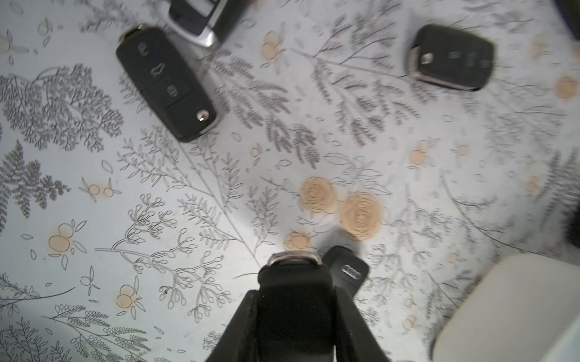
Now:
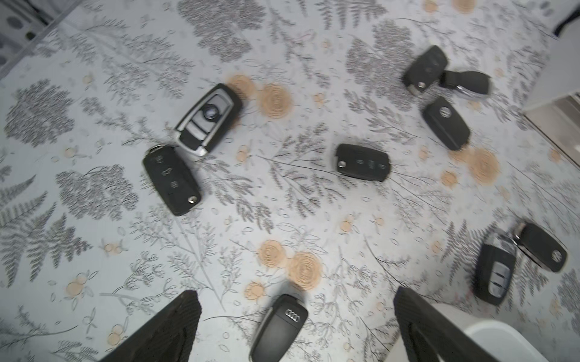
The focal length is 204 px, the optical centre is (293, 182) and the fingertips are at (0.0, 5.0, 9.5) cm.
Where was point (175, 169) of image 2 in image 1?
[170, 67]
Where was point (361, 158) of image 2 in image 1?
[457, 48]
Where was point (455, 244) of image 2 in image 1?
[556, 180]
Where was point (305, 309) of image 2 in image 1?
[366, 264]
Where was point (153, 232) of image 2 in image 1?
[153, 167]
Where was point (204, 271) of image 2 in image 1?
[228, 218]
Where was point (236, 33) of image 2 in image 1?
out of view
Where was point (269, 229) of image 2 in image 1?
[313, 162]
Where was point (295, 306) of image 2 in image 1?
[355, 261]
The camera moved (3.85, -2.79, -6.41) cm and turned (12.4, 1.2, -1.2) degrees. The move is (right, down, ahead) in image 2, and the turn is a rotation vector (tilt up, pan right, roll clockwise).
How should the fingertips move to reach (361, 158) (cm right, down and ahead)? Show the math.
Match in image 1: (457, 48)
Lens distortion: small
With the camera's turn undone = (457, 48) rotated by (-12.4, -1.2, 1.2) degrees = (436, 108)
Disparity in x = 436 - 361 = 75 px
Pixels from centre = 436 - 293 = 143 px
Depth = (focal length * move right - pixels from centre * move ahead) / disparity = (204 * 3.85 - 143 * (-6.41)) / 75 = (785.4 - (-916.63)) / 75 = 1702.03 / 75 = 22.7 cm
Right of the camera: about 7.5 cm
Down from the camera: about -2.5 cm
Offset = (right, down, depth) - fingertips = (7.5, -2.5, 22.7) - (0.0, 5.0, 9.5) = (7.5, -7.5, 13.2) cm
Between the fingers? no
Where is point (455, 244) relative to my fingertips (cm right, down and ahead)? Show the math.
Match in image 1: (556, 180)
Lens distortion: small
With the camera's turn undone = (556, 180) rotated by (-12.4, -1.2, 1.2) degrees = (551, 230)
Disparity in x = 551 - 455 = 96 px
Pixels from centre = 551 - 293 = 258 px
Depth = (focal length * move right - pixels from centre * move ahead) / disparity = (204 * 3.85 - 258 * (-6.41)) / 96 = (785.4 - (-1653.78)) / 96 = 2439.18 / 96 = 25.4 cm
Right of the camera: about 20.1 cm
Down from the camera: about 7.2 cm
Offset = (right, down, depth) - fingertips = (20.1, 7.2, 25.4) - (0.0, 5.0, 9.5) = (20.1, 2.2, 15.9) cm
Between the fingers? no
